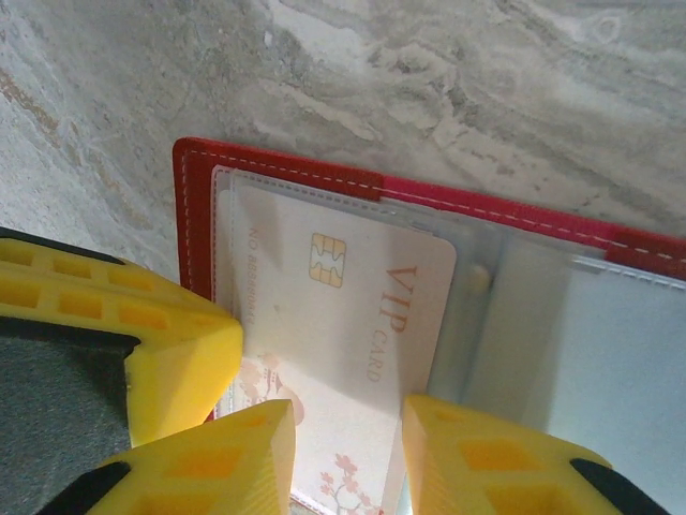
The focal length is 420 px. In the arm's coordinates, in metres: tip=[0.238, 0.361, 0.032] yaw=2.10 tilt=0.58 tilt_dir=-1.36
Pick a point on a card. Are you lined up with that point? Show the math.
Card: at (339, 295)
Going straight down, the gripper lands at: (365, 399)
Offset right in the image ≈ -0.007 m
Offset up in the image ≈ 0.026 m
Image right, in the arm's axes = (cos(yaw), sin(yaw)) = (cos(2.10), sin(2.10)) = (-0.505, 0.863)
Image up, in the arm's axes = (-sin(yaw), cos(yaw)) = (-0.863, -0.505)
Move = offset right × image right + offset up × image up = -0.007 × (-0.505, 0.863) + 0.026 × (-0.863, -0.505) = (-0.019, -0.019) m
Target = tip + move = (0.238, 0.361) + (-0.019, -0.019) = (0.219, 0.342) m
Length of the move = √((-0.019)² + (-0.019)²) = 0.027 m
Lined up (within 0.02 m)? 0.027 ≥ 0.02, so no
